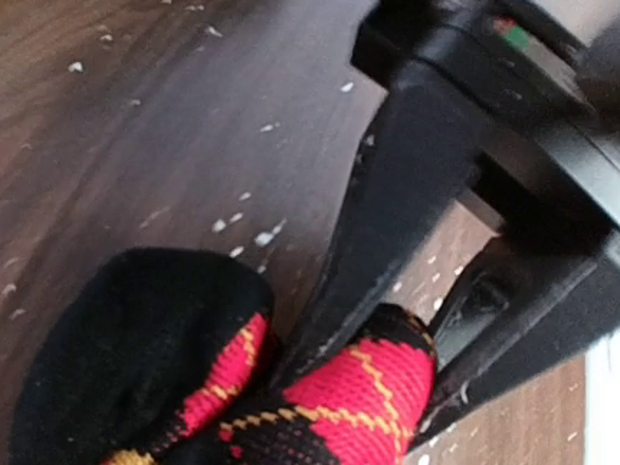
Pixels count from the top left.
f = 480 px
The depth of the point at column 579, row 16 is 0.09 metres.
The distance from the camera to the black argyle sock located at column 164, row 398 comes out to 0.09 metres.
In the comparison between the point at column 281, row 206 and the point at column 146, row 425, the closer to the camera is the point at column 146, row 425.
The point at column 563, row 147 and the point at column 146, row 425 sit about 0.10 metres from each other.
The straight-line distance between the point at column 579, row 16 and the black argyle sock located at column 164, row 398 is 0.12 metres.
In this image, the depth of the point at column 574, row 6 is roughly 0.09 metres.
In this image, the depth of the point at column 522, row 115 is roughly 0.08 metres.
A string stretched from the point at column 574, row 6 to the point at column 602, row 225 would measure 0.05 metres.
